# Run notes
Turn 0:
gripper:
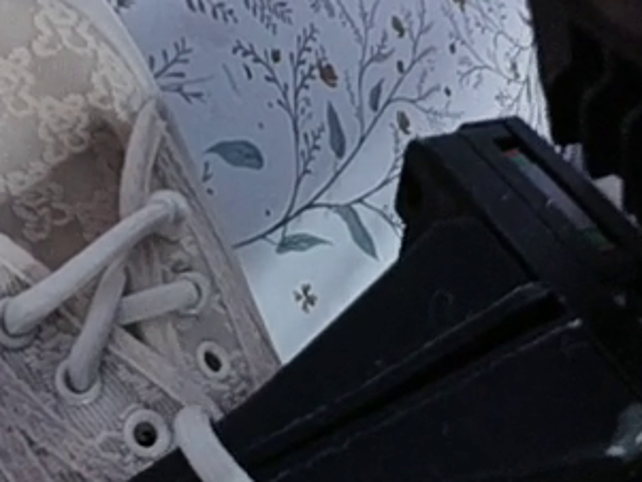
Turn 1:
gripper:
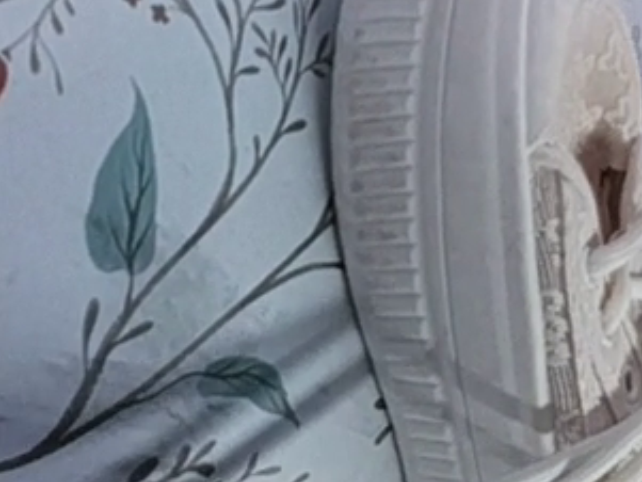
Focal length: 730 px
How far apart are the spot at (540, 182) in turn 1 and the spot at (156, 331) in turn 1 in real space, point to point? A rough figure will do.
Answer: Around 76 millimetres.
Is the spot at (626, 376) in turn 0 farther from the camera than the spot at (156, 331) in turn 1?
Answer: No.
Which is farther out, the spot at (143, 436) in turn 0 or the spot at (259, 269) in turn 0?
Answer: The spot at (259, 269) in turn 0.
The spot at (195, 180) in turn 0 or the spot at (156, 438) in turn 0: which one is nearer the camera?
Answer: The spot at (156, 438) in turn 0.
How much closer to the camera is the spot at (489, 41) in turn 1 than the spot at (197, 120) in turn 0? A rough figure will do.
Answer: 101 millimetres.
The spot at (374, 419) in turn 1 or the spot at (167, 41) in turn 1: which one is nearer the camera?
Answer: The spot at (167, 41) in turn 1.
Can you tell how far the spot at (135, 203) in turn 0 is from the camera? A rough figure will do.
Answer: Around 143 millimetres.
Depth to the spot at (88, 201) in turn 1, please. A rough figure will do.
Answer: Around 113 millimetres.
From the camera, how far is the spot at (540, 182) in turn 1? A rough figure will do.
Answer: Around 134 millimetres.
